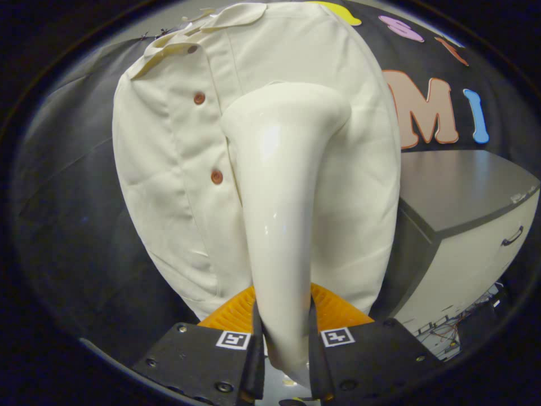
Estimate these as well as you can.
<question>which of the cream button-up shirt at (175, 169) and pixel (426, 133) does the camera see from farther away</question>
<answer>Pixel (426, 133), by depth.</answer>
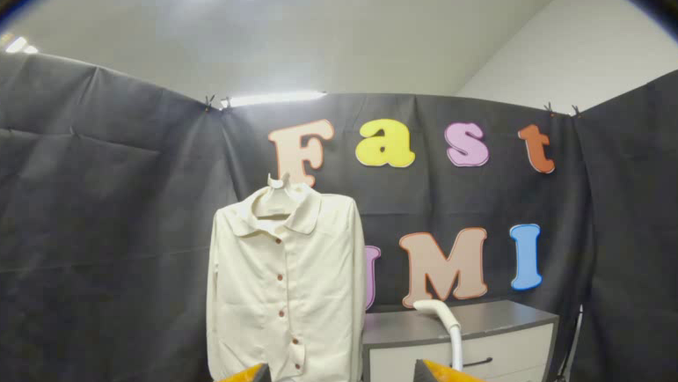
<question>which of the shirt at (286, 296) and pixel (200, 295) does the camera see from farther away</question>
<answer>Pixel (200, 295), by depth.</answer>
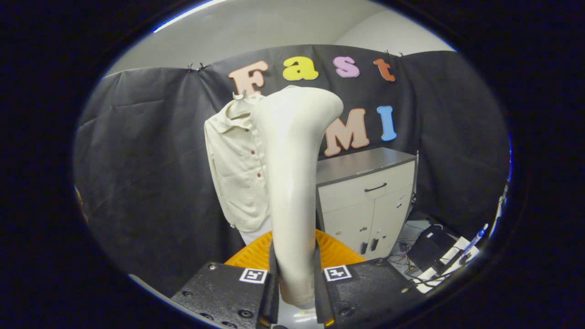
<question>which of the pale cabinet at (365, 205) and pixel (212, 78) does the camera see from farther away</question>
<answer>Pixel (212, 78), by depth.</answer>
